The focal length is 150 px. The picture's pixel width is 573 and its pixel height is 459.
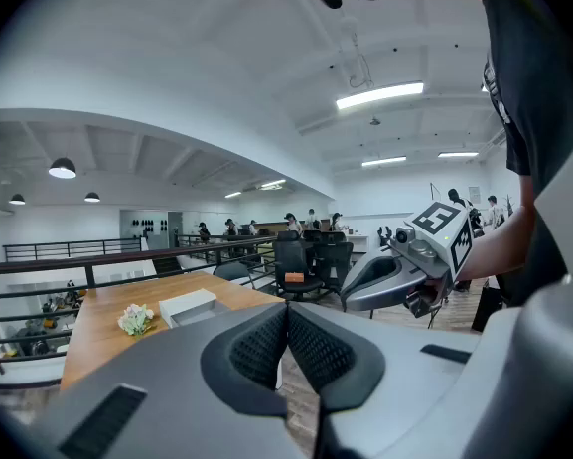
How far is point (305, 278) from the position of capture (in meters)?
2.092

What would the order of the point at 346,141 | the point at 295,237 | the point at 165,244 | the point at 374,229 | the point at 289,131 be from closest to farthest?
the point at 295,237 → the point at 289,131 → the point at 346,141 → the point at 374,229 → the point at 165,244

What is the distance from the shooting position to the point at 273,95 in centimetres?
241.8

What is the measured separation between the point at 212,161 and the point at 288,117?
11.249 ft

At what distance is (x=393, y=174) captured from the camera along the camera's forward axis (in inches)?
186.19

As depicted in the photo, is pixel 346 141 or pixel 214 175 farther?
pixel 214 175

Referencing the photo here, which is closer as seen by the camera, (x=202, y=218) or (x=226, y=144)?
(x=226, y=144)

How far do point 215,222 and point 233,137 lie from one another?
17.458ft

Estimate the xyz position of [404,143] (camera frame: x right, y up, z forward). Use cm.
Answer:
(369.5, 270.7, 359.7)

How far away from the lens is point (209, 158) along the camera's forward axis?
4.798m

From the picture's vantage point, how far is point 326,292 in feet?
7.692

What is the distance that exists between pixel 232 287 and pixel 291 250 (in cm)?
138.1

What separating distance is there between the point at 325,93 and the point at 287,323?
3648mm

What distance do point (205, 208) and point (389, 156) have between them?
25.557 feet

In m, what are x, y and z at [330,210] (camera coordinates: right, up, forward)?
(1.824, 0.813, 6.094)

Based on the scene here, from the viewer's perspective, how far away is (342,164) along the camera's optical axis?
17.536 feet

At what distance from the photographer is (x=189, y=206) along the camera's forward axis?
6116 millimetres

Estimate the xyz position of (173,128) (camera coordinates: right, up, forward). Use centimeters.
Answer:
(-119.4, 106.7, 118.4)

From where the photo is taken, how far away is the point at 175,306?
55.5 centimetres

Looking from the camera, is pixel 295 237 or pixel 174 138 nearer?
pixel 174 138

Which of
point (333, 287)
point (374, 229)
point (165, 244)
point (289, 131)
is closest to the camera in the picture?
point (333, 287)

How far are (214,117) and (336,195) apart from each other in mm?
5239

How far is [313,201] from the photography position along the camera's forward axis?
6210mm
